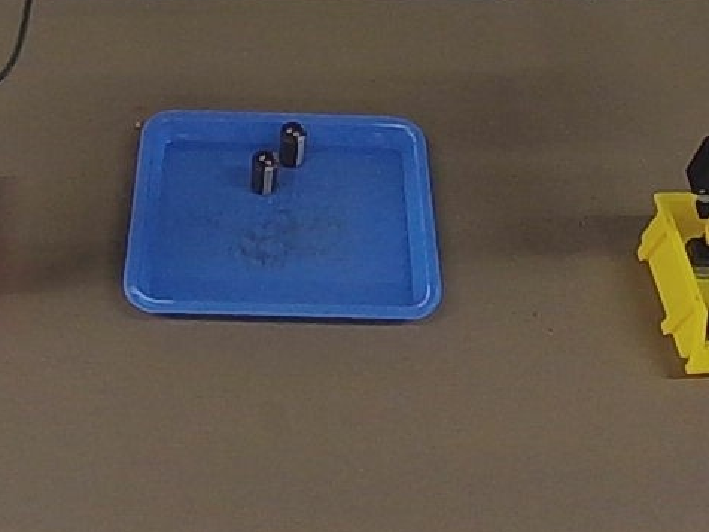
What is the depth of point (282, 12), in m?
1.223
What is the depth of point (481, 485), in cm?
86.7
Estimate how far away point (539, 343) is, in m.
0.953
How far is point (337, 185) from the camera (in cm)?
106.4
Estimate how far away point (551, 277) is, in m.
0.998
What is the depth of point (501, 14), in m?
1.225
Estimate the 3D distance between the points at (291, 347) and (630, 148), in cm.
48.9
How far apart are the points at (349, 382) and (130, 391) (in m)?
0.221
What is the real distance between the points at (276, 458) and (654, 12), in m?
0.795
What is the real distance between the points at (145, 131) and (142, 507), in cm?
42.9
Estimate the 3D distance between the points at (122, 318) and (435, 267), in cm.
33.5
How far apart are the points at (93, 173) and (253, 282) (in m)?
0.236
